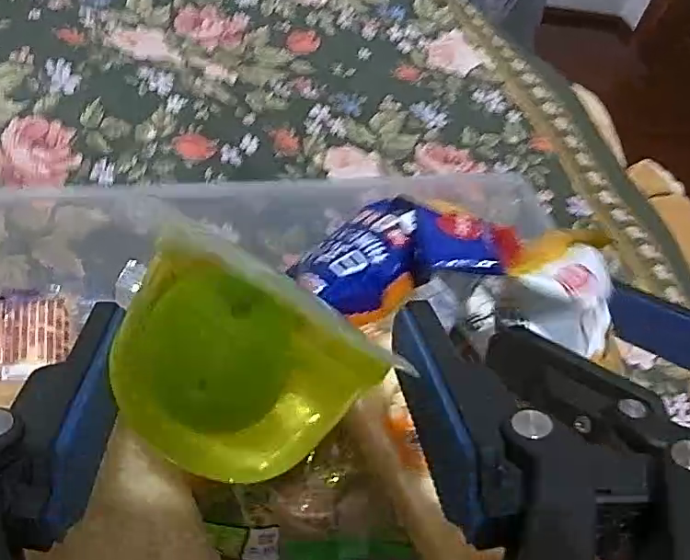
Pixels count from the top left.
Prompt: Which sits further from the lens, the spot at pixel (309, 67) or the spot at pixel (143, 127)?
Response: The spot at pixel (309, 67) is more distant.

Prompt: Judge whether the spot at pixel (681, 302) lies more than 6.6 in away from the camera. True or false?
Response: True.

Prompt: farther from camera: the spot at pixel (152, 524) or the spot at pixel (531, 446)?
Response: The spot at pixel (152, 524) is farther.

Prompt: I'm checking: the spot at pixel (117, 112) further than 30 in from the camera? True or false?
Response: False.

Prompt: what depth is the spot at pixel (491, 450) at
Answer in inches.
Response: About 3.3 in from the camera.

